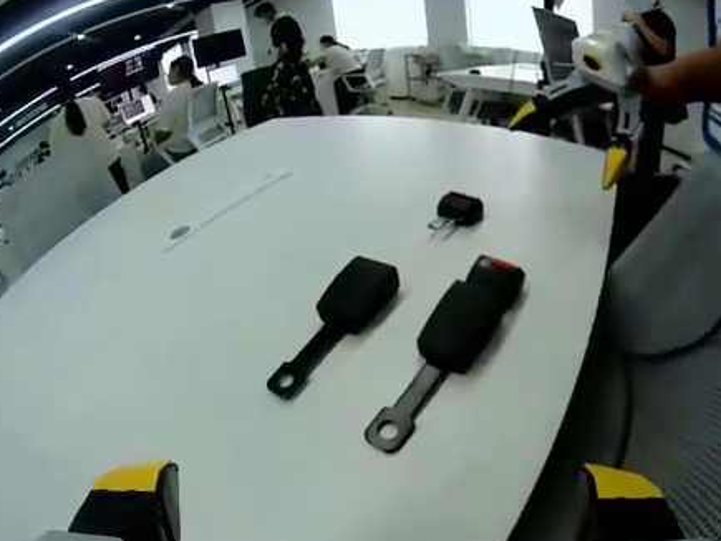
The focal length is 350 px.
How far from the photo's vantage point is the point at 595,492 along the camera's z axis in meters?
0.068

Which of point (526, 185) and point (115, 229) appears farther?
point (115, 229)

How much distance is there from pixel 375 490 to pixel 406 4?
201.22 inches

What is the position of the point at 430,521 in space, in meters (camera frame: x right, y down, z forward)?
(0.043, 0.157, 0.177)

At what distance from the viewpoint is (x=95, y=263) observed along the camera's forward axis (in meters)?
0.556

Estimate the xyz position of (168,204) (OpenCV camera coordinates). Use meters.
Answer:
(-0.433, -0.154, 0.699)

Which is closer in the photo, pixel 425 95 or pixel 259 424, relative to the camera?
pixel 259 424

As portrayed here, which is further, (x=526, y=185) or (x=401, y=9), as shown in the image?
(x=401, y=9)

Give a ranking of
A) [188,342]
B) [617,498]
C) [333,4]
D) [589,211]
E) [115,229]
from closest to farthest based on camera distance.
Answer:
[617,498] → [188,342] → [589,211] → [115,229] → [333,4]

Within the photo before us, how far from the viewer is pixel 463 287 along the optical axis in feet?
0.967

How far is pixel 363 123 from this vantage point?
3.073 ft

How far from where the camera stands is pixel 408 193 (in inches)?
20.82

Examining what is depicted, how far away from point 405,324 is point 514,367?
0.349ft

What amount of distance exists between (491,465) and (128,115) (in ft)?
15.550

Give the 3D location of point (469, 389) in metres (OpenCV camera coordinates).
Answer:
(0.085, 0.091, 0.252)

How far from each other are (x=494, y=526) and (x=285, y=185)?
612 millimetres

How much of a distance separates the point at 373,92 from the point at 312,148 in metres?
3.693

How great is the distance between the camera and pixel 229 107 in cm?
277.6

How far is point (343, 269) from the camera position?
0.343m

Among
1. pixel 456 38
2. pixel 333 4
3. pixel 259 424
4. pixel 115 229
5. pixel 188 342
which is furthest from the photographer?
pixel 333 4

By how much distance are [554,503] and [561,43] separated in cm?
108.1

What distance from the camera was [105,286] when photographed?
1.552ft

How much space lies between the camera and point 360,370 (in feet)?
0.928
